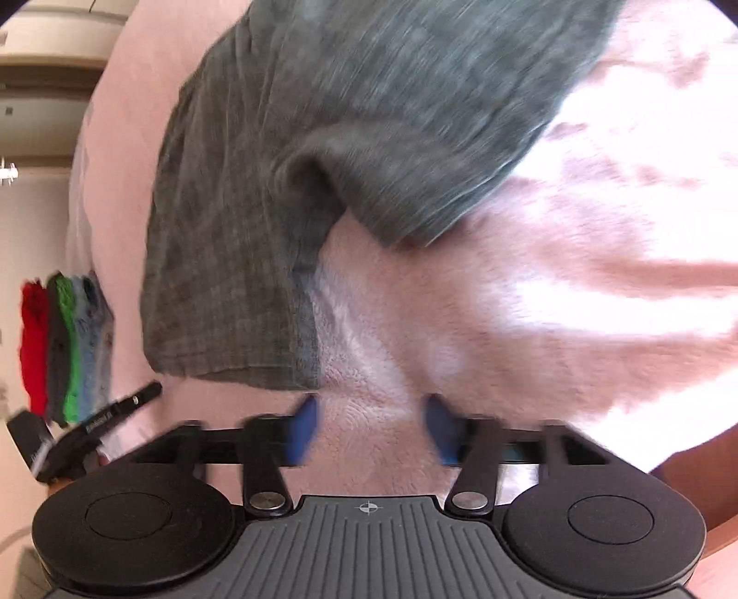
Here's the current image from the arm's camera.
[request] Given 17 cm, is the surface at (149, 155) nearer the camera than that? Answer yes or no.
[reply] no
